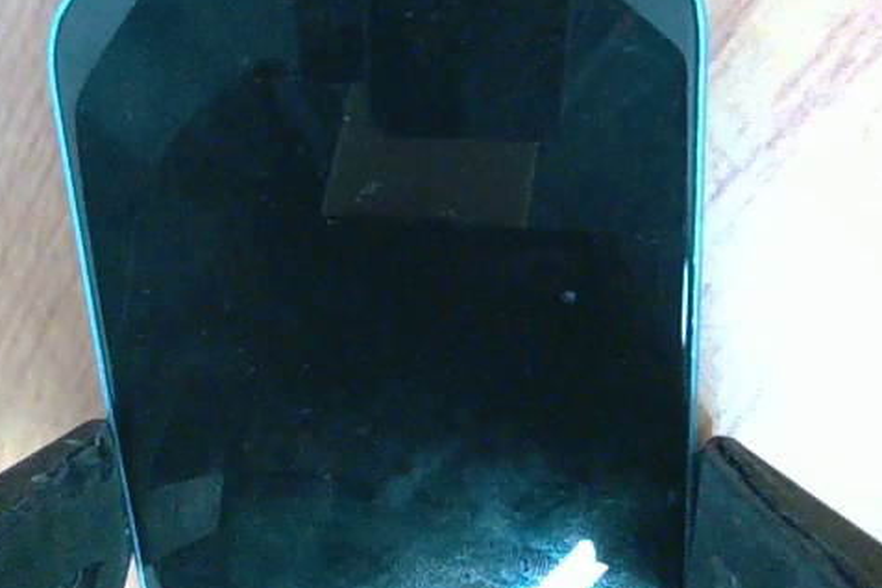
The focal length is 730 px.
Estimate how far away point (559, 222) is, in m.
0.081
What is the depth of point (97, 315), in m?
0.088
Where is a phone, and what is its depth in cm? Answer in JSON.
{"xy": [383, 169], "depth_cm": 8.1}
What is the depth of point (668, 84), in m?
0.077
